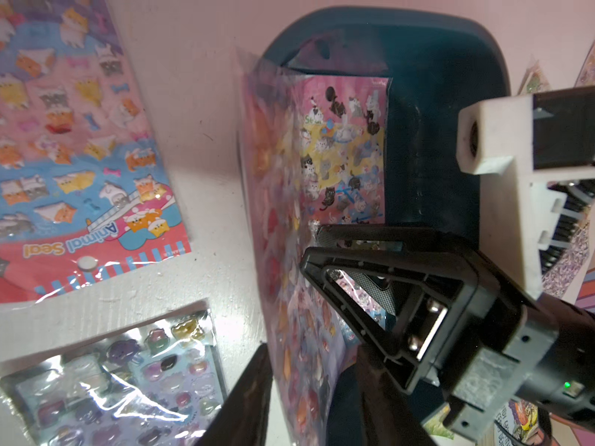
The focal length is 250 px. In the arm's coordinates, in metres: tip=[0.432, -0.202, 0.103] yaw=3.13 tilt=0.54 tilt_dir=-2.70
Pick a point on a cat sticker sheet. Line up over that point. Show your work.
Cat sticker sheet: at (67, 214)
Going straight down, the gripper lands at: (252, 270)
Gap right in the picture ≈ -0.086 m
Gap up in the picture ≈ 0.046 m
Picture right, in the arm's axes = (cos(yaw), sin(yaw)) = (cos(3.13), sin(3.13)) = (-1.000, 0.012)
Picture up, in the arm's axes = (-sin(yaw), cos(yaw)) = (-0.012, -1.000)
Move = gap right · picture right + gap up · picture up = -0.086 · (-1.000, 0.012) + 0.046 · (-0.012, -1.000) = (0.085, -0.047) m
Goal = tip + move = (0.432, -0.202) + (0.085, -0.047) = (0.517, -0.249) m
Distance to move = √(0.085² + (-0.047)²) = 0.097 m
Lined up before the move (within 0.02 m)? 0.097 ≥ 0.02, so no
